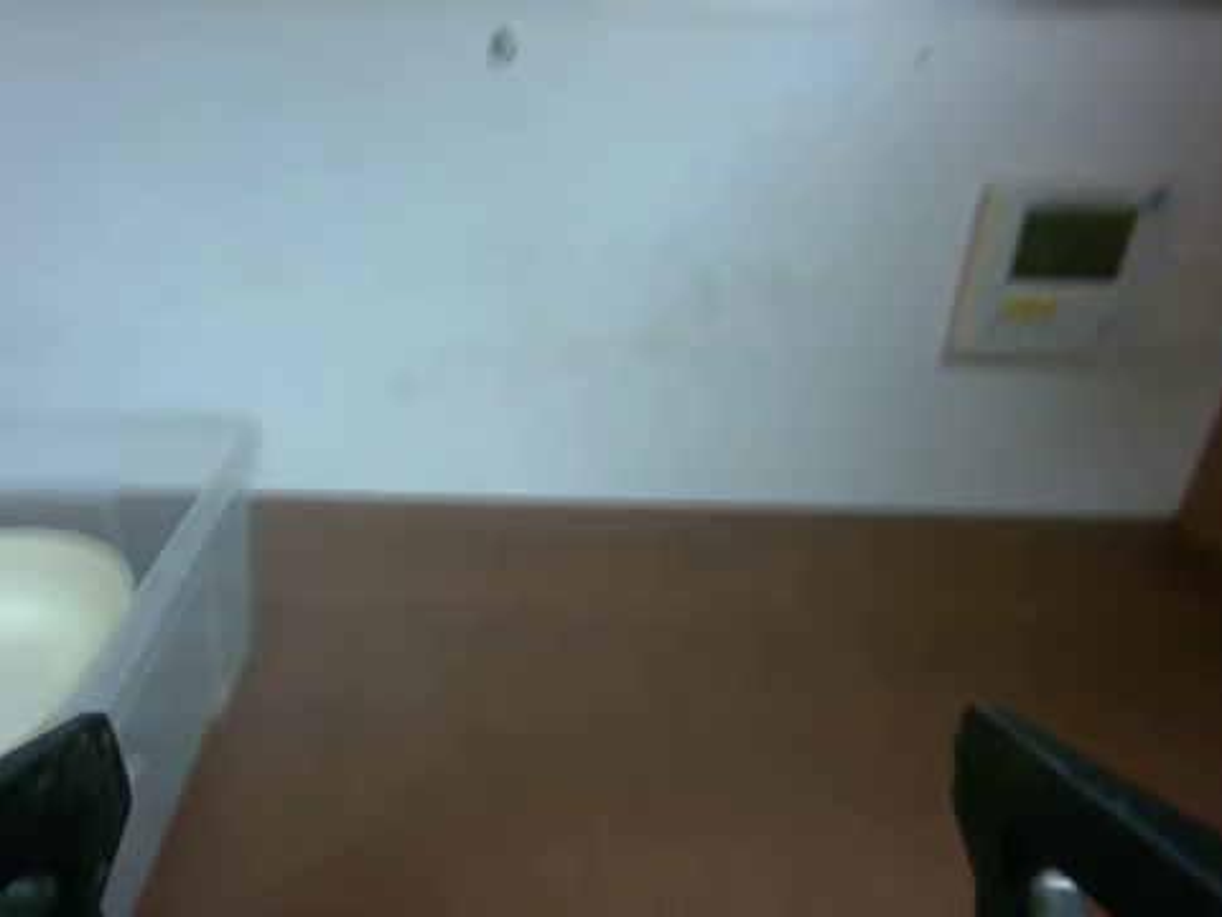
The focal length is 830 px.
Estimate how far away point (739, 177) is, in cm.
57.5
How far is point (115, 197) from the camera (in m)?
0.584
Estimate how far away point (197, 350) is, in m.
0.630
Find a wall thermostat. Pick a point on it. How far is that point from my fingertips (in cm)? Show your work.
Where the fingertips would meet: pixel (517, 759), depth ≈ 9.5 cm
Wall thermostat: pixel (1055, 263), depth ≈ 59.1 cm
Ahead = object depth - fingertip depth = 59.1 - 9.5 = 49.6 cm
Right of the fingertips ≈ 38.7 cm
Down from the fingertips ≈ -17.3 cm
Straight-line distance = sqrt(ahead^2 + right^2 + down^2) = sqrt(49.6^2 + 38.7^2 + (-17.3)^2) = 65.2 cm
